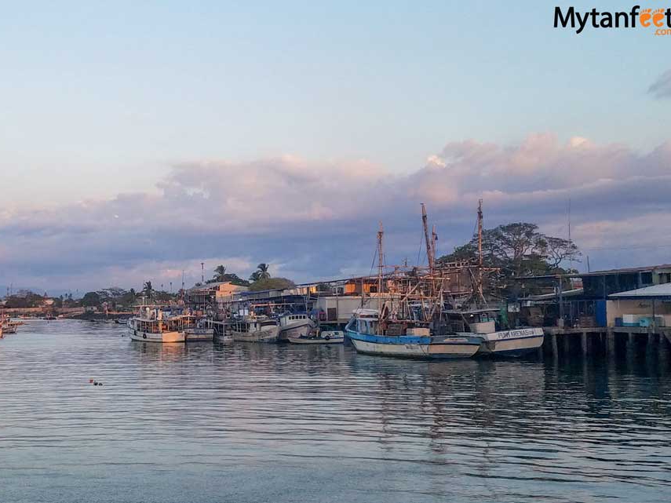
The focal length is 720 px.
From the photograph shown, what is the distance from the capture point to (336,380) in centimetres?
4806

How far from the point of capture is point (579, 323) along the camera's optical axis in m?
66.7

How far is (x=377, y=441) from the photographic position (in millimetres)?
26931

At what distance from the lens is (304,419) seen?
3197cm

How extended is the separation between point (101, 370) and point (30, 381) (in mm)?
8710

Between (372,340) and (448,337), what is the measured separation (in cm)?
900

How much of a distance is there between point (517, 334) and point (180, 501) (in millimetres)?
46332

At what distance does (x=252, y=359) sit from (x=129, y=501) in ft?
163

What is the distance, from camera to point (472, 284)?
72634 millimetres

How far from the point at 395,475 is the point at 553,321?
56723mm

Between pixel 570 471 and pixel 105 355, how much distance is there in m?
64.3

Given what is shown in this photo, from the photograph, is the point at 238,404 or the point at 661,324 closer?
the point at 238,404

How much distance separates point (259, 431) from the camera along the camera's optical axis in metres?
29.0

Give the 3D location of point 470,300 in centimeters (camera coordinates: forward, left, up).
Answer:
(7463, -1409, -509)

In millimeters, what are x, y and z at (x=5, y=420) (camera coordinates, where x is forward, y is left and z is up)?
(32558, 15006, -7703)

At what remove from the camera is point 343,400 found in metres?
38.4

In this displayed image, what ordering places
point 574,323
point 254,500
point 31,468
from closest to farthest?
point 254,500 < point 31,468 < point 574,323

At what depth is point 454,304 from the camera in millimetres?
74702

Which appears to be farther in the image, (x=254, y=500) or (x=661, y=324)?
(x=661, y=324)

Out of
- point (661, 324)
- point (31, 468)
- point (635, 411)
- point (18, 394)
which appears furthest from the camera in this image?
point (661, 324)

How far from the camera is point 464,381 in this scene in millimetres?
46748

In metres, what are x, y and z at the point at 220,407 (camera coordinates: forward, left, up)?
(36.05, 5.77, -7.87)

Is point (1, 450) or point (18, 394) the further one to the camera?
point (18, 394)
